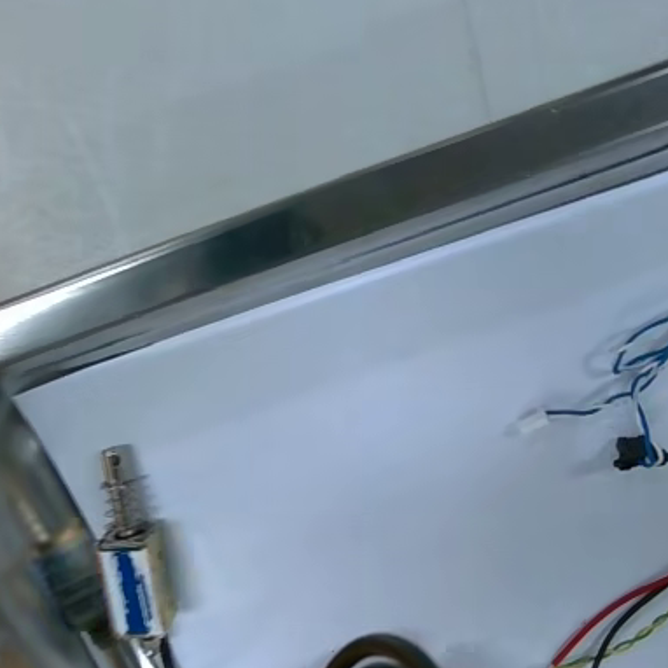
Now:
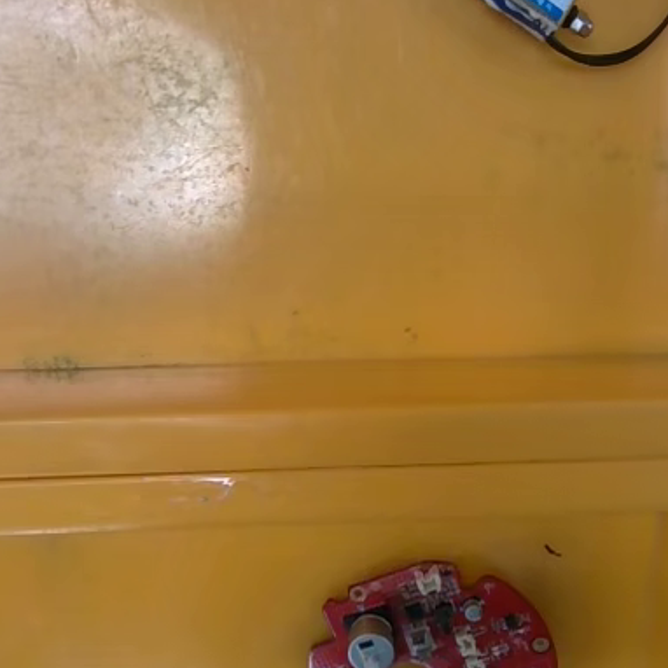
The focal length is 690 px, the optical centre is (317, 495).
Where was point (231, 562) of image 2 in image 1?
out of view
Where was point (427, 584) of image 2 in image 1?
out of view
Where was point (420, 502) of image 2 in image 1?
out of view
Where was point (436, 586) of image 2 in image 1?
out of view
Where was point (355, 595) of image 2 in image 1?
out of view
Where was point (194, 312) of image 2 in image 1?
out of view
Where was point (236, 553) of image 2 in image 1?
out of view
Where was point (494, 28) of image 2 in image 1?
out of view
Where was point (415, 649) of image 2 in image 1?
out of view
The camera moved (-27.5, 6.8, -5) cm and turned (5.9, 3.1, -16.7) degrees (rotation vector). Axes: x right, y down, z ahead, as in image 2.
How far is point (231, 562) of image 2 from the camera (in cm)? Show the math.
Same point in image 1: out of view, so can't triangulate
Depth by eye ≈ 24.9 cm
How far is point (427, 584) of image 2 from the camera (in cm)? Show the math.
Same point in image 1: out of view, so can't triangulate
Depth by eye ≈ 24.8 cm
